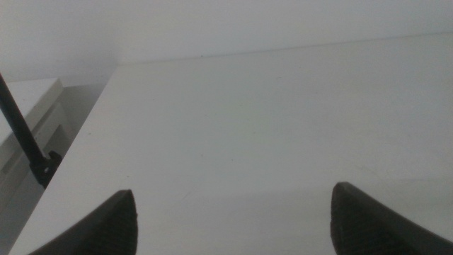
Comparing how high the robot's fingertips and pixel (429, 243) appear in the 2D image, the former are higher.
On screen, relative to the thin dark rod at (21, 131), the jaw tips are lower.
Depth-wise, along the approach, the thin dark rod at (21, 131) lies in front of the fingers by 0.303 metres.
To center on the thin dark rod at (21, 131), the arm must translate left.
